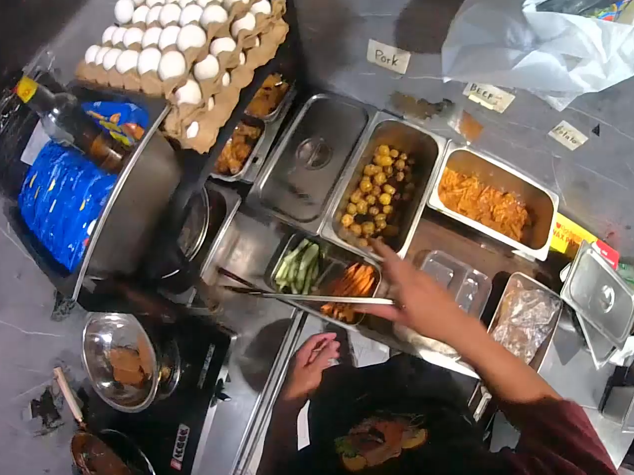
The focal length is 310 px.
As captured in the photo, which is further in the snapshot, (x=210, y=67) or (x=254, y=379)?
(x=254, y=379)

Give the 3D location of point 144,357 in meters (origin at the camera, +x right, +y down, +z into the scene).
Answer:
(-0.384, 0.262, 0.556)

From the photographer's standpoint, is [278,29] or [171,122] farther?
[278,29]

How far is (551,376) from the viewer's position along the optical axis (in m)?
0.62

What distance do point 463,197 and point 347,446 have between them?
2.020 ft

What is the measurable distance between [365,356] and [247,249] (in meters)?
0.94

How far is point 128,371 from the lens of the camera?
1.791 ft

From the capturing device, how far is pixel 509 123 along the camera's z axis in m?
0.47

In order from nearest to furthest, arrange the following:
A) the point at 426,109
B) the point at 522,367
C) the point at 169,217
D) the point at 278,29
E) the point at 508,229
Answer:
the point at 522,367
the point at 169,217
the point at 278,29
the point at 426,109
the point at 508,229

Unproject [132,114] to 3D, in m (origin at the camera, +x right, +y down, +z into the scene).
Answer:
(-0.233, -0.148, 0.305)

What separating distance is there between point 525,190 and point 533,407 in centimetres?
54.3

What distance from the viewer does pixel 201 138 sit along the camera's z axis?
1.362 ft

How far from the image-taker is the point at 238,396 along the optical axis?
0.67 meters

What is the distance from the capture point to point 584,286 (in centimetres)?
52.2

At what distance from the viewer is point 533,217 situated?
0.64m

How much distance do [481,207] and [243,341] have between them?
2.224ft

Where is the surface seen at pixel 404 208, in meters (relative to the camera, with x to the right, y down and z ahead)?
(0.204, -0.068, 0.696)

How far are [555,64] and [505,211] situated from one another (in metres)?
0.60

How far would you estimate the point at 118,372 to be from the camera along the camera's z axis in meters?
0.54

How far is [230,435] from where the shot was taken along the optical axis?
65.8 cm

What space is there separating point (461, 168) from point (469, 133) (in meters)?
0.12

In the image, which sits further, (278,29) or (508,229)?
(508,229)

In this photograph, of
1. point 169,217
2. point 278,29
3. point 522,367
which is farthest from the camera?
point 278,29
